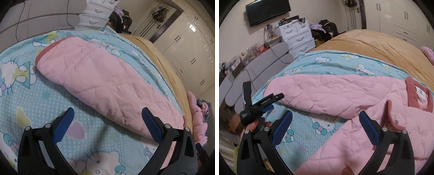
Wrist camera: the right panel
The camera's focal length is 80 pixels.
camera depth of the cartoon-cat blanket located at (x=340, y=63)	42 cm
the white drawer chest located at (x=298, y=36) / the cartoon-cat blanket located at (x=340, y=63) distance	108 cm
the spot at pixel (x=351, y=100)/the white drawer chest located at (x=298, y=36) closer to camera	the spot at pixel (x=351, y=100)
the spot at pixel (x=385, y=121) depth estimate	17 cm
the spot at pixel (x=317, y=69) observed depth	41 cm
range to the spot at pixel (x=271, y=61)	84 cm
